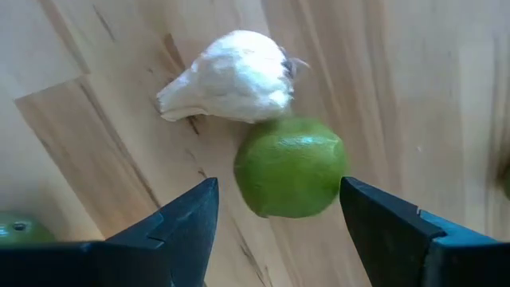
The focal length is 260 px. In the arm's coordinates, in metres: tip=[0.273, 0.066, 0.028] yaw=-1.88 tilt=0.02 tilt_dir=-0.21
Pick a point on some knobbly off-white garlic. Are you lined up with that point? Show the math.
Knobbly off-white garlic: at (227, 76)
Going straight down, the gripper lands at: (284, 188)
Error right in the picture ≈ -0.023 m
Error up in the picture ≈ 0.045 m
Picture right, in the arm's axes = (cos(yaw), sin(yaw)) = (cos(-1.88), sin(-1.88)) = (-0.304, -0.953)
Picture up, in the arm's axes = (-sin(yaw), cos(yaw)) = (0.953, -0.304)
Move = error right × picture right + error up × picture up = -0.023 × (-0.304, -0.953) + 0.045 × (0.953, -0.304) = (0.050, 0.008) m
Target = tip + move = (0.273, 0.066) + (0.050, 0.008) = (0.323, 0.074) m
Distance to move = √(0.050² + 0.008²) = 0.051 m
Lined up (within 0.02 m)? 0.051 ≥ 0.02, so no
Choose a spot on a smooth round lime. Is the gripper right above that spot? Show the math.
Smooth round lime: at (291, 167)
Going straight down, the gripper lands at: (284, 188)
Error right in the picture ≈ 0.002 m
Error up in the picture ≈ 0.010 m
Picture right, in the arm's axes = (cos(yaw), sin(yaw)) = (cos(-1.88), sin(-1.88)) = (-0.304, -0.953)
Picture up, in the arm's axes = (-sin(yaw), cos(yaw)) = (0.953, -0.304)
Move = error right × picture right + error up × picture up = 0.002 × (-0.304, -0.953) + 0.010 × (0.953, -0.304) = (0.009, -0.005) m
Target = tip + move = (0.273, 0.066) + (0.009, -0.005) = (0.282, 0.061) m
Distance to move = √(0.009² + (-0.005)²) = 0.010 m
Lined up (within 0.02 m)? 0.010 < 0.02, so yes
